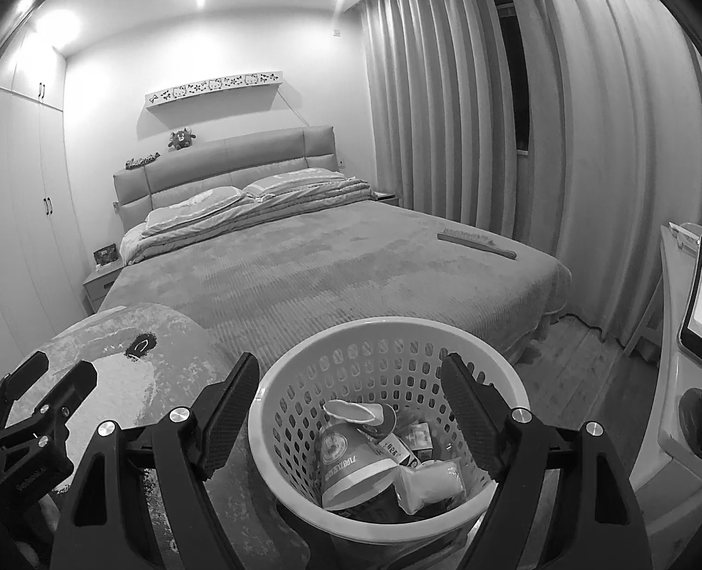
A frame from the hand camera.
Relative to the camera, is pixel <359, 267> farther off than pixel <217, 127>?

No

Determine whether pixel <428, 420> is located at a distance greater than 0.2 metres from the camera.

Yes

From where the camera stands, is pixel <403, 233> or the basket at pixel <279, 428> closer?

Going with the basket at pixel <279, 428>.

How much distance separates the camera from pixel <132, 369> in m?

Somewhere near 0.250 metres.

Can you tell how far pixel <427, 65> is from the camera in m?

Close to 1.500 metres.

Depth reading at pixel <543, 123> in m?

That's 1.073 metres.

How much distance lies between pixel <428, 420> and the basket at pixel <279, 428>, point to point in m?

Roughly 0.232 metres in a straight line.

